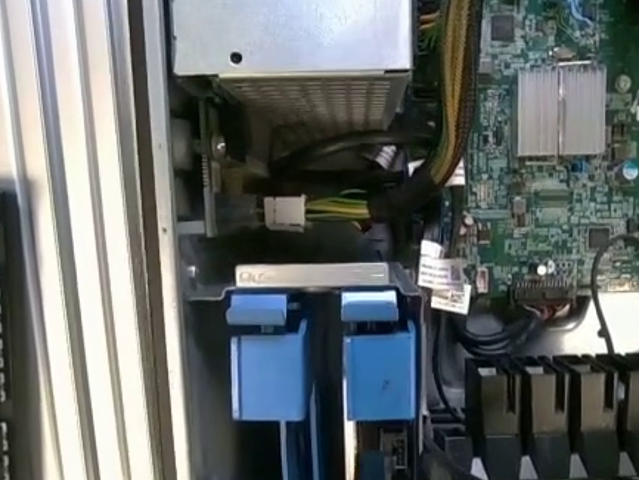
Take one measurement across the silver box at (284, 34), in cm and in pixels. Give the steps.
Real size ≈ 6.2 cm
Edge pixels: (173, 34), (412, 34)
Size in pixels = 412 − 173 = 239 px
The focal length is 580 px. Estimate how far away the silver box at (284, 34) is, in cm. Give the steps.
Depth = focal length × real size / size in pixels = 580 × 6.2 / 239 = 15.0 cm
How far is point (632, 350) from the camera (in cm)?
32.4
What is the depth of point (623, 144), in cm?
29.9
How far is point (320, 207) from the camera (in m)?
0.23
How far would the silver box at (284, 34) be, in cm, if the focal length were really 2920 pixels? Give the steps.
Depth = focal length × real size / size in pixels = 2920 × 6.2 / 239 = 75.7 cm
